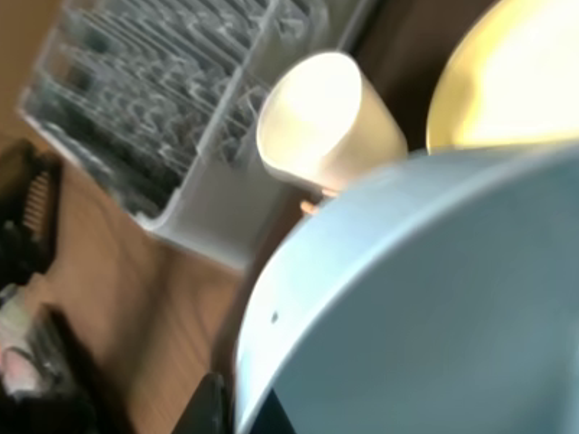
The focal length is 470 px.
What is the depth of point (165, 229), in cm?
34.2
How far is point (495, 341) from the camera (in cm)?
12.5
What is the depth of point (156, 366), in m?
0.453
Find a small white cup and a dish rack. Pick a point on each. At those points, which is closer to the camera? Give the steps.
Small white cup: at (329, 136), depth: about 27.3 cm
Dish rack: at (166, 55), depth: about 57.6 cm
Comparison: 27.3 < 57.6
Closer: small white cup
